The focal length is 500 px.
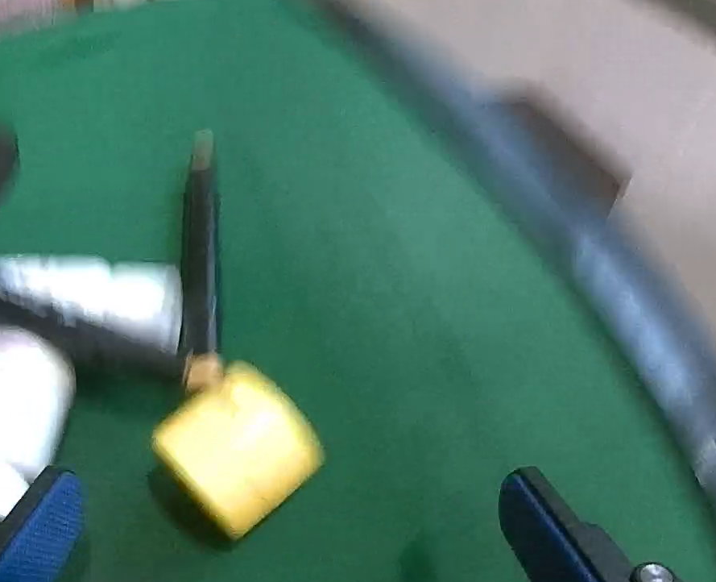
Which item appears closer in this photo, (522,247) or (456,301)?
(456,301)

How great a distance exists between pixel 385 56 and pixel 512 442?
0.323 meters

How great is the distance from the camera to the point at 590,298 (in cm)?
22.2

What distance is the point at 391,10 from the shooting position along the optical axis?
1489 millimetres

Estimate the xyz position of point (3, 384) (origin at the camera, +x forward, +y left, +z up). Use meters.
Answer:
(0.129, 0.114, -0.029)

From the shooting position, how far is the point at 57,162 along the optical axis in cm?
26.7

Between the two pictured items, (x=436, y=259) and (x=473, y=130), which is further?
(x=473, y=130)

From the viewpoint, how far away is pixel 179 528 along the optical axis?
0.458 feet

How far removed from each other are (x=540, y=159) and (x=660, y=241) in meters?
0.765

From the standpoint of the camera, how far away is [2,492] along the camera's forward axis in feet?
0.367

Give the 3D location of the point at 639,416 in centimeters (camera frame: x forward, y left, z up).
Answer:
(18.5, -12.4, -5.1)

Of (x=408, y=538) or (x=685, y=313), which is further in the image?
(x=685, y=313)

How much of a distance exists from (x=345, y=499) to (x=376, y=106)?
10.48 inches

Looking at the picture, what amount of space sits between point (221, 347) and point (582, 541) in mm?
148

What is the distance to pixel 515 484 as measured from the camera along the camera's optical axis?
0.342 ft

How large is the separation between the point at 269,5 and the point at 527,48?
0.804 metres

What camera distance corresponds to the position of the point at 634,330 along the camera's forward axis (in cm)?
20.6

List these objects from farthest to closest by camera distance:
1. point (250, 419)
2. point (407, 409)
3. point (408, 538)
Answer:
point (407, 409)
point (408, 538)
point (250, 419)

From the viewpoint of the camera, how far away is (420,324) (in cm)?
20.6

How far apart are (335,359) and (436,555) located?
8.3 centimetres

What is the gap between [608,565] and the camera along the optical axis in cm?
7.0

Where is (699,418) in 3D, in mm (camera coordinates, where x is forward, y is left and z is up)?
(179, -156, -53)

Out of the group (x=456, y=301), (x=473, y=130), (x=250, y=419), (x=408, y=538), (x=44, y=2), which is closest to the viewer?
(x=250, y=419)
